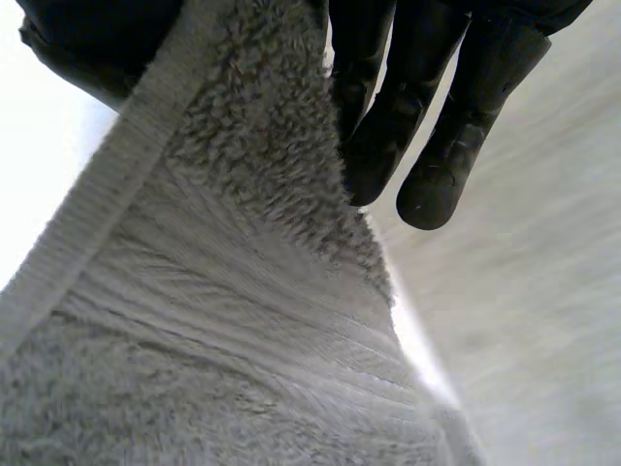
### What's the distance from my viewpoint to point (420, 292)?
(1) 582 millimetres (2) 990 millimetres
(1) 582 millimetres

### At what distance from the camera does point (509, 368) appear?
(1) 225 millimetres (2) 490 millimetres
(2) 490 millimetres

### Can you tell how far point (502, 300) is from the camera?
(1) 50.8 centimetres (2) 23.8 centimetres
(1) 50.8 centimetres

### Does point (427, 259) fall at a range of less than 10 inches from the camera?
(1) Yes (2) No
(2) No

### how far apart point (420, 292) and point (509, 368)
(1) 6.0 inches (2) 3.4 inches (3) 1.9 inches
(1) 6.0 inches

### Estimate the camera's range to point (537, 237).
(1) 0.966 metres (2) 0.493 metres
(2) 0.493 metres

